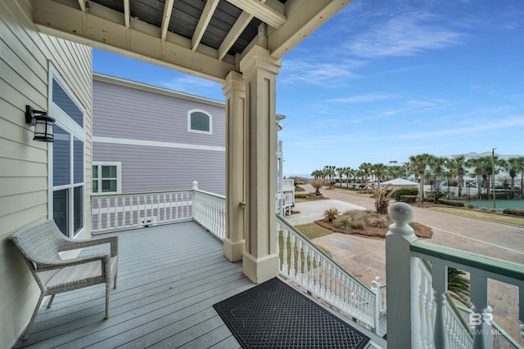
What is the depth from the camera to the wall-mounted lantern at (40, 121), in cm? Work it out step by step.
Edge pixels: (25, 105), (53, 142)
True span across the line of sight ≈ 46.3 cm
Span in pixels = sqrt((53 - 25)^2 + (142 - 105)^2) = 46 px
Focal length ≈ 190 px
Depth = focal length * true span / span in pixels = 190 * 46.3 / 46 = 191.2 cm
